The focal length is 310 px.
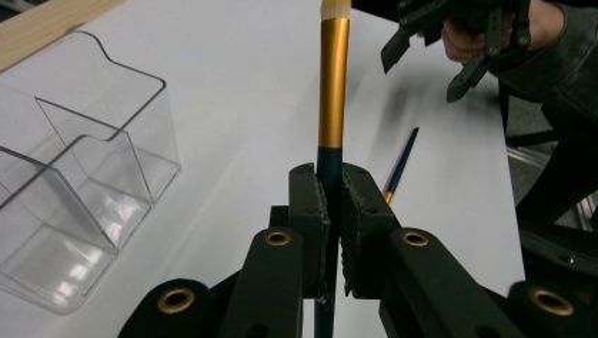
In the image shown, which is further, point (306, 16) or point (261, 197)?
point (306, 16)

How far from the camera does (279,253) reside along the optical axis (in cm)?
6.5

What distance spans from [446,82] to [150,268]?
0.405 m

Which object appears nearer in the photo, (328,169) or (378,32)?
(328,169)

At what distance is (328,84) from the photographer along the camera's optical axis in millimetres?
90

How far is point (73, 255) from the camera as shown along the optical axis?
6.57 inches

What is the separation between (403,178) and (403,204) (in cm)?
3.0

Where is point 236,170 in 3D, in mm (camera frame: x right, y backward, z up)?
(-54, -269, -1)

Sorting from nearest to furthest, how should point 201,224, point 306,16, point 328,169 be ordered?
point 328,169 < point 201,224 < point 306,16

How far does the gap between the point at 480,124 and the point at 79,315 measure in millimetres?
420

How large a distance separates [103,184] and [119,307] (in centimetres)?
8.2

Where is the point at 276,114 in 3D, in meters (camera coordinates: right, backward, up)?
(-0.023, -0.318, 0.056)

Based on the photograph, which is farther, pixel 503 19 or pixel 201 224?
pixel 503 19

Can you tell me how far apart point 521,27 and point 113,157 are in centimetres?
31.6

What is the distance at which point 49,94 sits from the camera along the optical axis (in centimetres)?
18.3

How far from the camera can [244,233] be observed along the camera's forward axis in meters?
0.236

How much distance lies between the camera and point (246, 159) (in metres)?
0.278

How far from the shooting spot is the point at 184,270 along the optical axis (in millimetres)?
212

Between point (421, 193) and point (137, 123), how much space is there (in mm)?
242

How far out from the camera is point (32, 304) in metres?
0.185

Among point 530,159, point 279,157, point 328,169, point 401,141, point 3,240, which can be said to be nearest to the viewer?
point 328,169

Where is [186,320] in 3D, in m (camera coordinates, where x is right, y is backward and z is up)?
(-0.018, -0.050, -0.025)

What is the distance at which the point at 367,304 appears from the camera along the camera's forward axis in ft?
0.722
